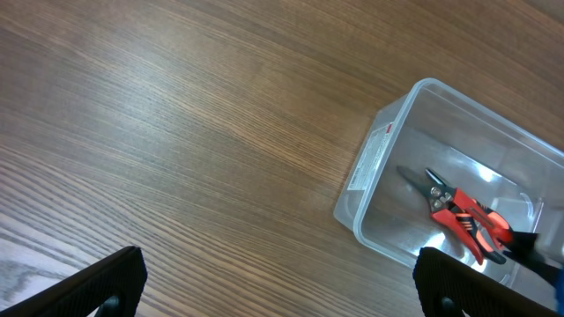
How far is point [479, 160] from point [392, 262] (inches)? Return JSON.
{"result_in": 8}
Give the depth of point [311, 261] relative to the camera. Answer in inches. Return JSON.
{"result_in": 14}
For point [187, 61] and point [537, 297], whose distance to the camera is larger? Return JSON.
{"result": "point [537, 297]"}
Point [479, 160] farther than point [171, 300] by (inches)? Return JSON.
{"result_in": 3}
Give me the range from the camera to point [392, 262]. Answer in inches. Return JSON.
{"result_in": 15}
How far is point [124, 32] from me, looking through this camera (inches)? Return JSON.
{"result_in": 13}
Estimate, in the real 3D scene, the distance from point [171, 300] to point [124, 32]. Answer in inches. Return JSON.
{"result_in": 13}
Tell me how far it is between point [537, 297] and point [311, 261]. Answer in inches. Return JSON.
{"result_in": 13}
